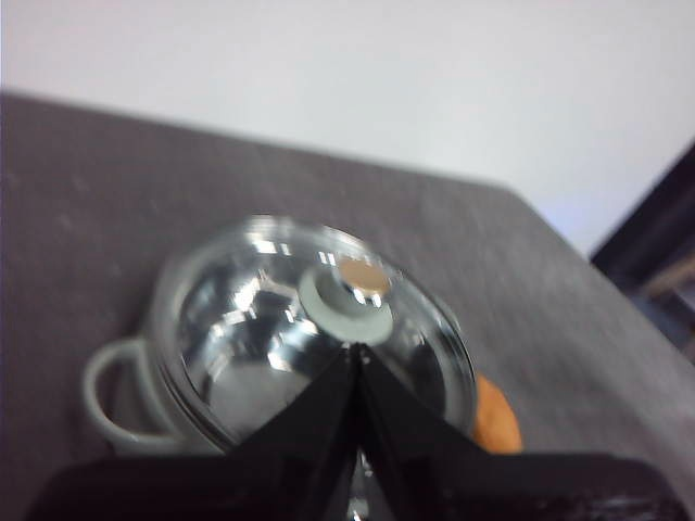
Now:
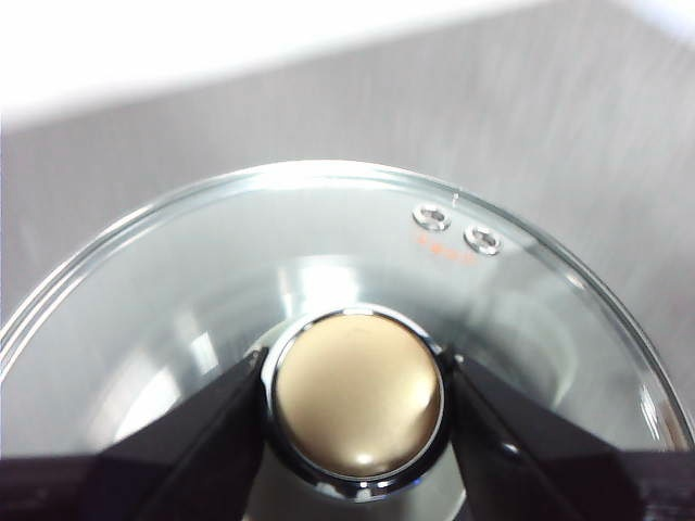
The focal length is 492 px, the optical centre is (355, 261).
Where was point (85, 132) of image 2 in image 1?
[128, 110]
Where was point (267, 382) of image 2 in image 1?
moved
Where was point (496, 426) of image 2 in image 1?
on the gripper
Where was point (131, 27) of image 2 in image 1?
[199, 54]
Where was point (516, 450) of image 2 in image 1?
on the gripper
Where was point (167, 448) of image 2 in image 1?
on the gripper
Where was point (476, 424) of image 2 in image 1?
on the gripper
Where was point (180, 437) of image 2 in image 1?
on the gripper
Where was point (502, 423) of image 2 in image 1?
on the gripper
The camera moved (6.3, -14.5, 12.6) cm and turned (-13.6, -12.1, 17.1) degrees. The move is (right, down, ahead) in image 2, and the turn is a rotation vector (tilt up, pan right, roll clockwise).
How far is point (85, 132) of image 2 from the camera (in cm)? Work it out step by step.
Match in image 1: (128, 110)
Lens distortion: small
With the camera's turn undone = (128, 110) rotated by (13.6, 12.1, -17.1) degrees = (179, 52)
Shift in x = 179 - 85 = 94 px
Pixels from centre = 179 - 355 = -176 px
Depth = (focal length * move right - pixels from centre * move ahead) / shift = (492 * 6.3 - (-176) * 12.6) / 94 = (3099.6 - (-2217.6)) / 94 = 5317.2 / 94 = 56.6 cm
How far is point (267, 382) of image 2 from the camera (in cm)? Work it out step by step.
Match in image 1: it moved, so can't triangulate
Estimated depth ~ 10.6 cm
